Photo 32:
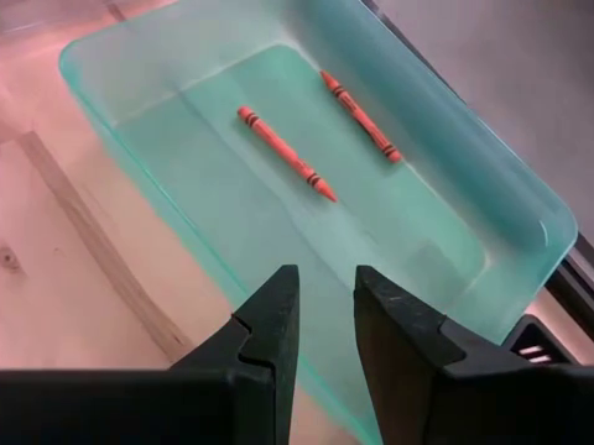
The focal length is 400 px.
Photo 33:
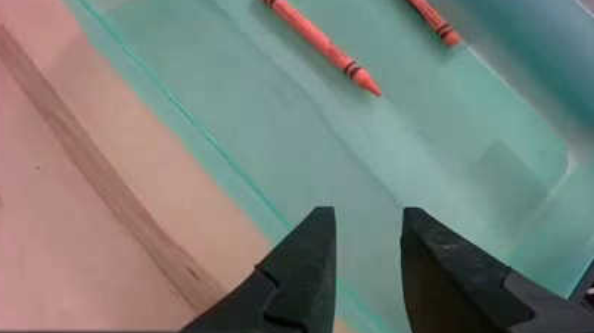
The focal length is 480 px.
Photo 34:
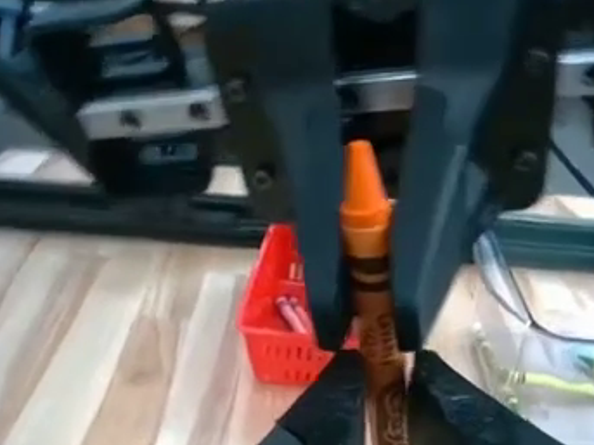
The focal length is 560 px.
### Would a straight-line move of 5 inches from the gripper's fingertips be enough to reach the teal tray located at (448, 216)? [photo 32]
no

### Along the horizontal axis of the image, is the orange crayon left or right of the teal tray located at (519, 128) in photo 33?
left

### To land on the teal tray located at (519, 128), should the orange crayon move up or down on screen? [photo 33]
down

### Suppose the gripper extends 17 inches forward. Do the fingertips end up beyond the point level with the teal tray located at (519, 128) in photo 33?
yes

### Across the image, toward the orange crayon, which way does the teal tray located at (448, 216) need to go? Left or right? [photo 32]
left

